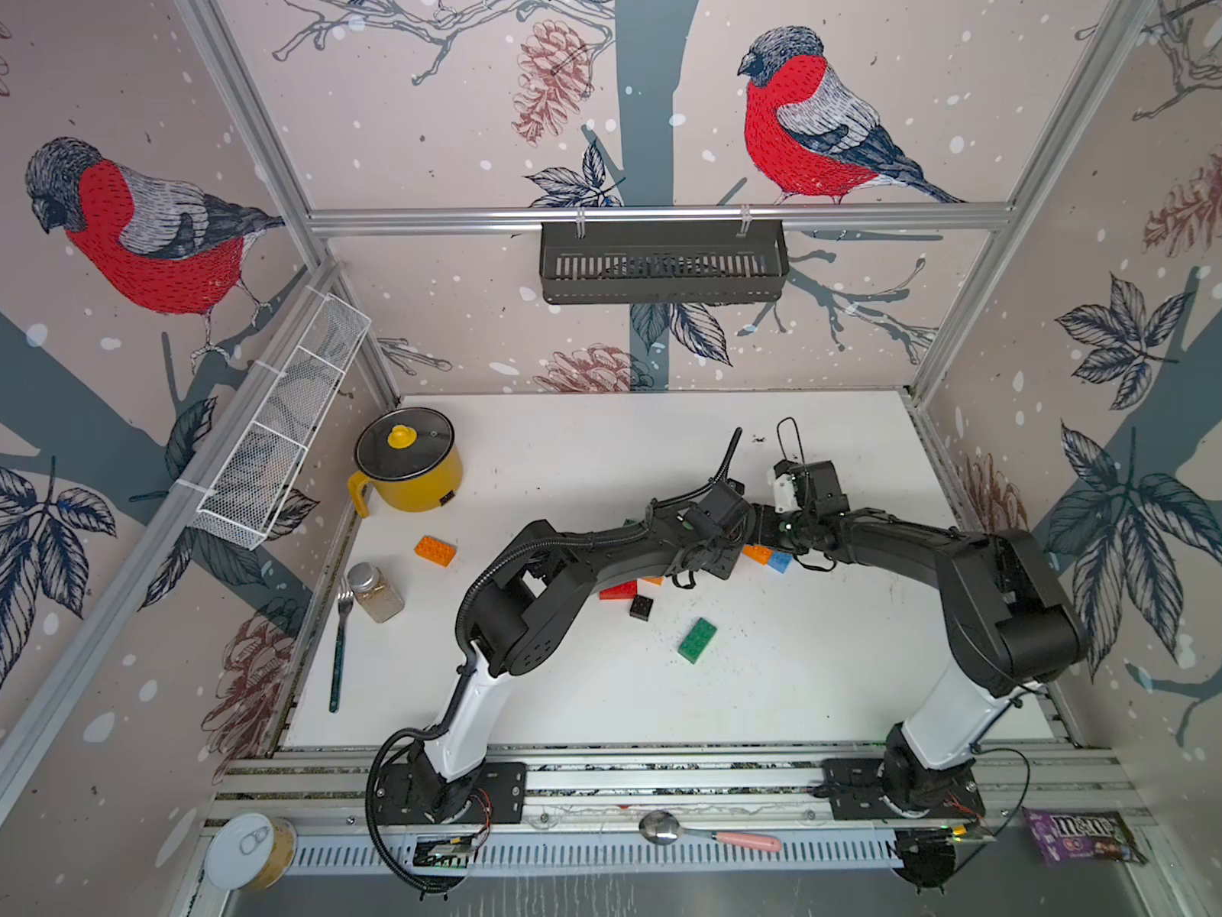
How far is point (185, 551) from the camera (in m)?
0.718
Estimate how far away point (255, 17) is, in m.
0.744
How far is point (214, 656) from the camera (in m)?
0.776
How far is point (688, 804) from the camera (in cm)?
74.3
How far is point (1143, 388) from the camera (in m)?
0.685
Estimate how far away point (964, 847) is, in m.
0.708
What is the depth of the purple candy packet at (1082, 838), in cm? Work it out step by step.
Actual size ≈ 12.8 cm
Edge pixels: (1030, 836), (1135, 839)
Size in the image = sqrt((1135 - 1030)^2 + (839 - 836)^2) = 105 px
Focal length ≈ 560 px
Depth = focal length * actual size / size in the image = 560 * 12.8 / 105 = 68.3 cm
